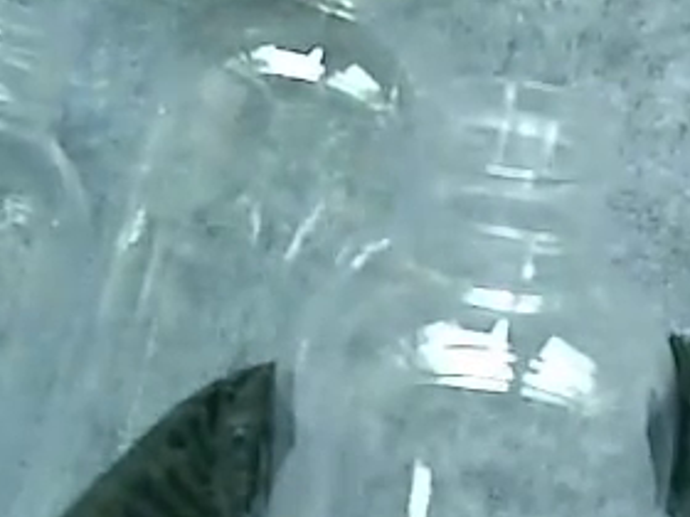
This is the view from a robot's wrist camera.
How far is point [70, 466] from where the picture was taken in m? Round it.
0.17
What is the distance between the camera and point [43, 242] in m? Round it.
0.17
Q: distance between point [272, 35] and point [646, 25] in m? Round it.
0.06
